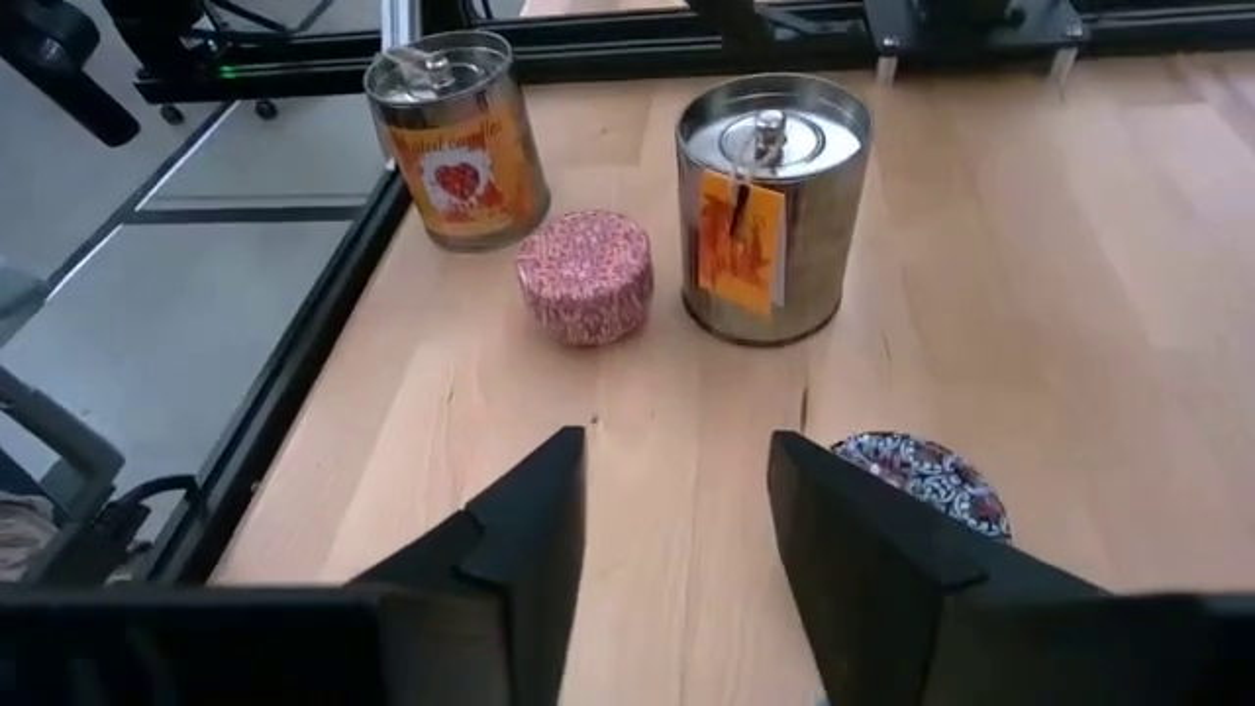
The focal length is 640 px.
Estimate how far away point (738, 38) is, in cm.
44.2
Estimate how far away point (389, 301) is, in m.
0.34
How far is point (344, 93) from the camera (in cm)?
51.5
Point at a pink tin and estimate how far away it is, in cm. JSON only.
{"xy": [585, 279], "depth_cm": 27.6}
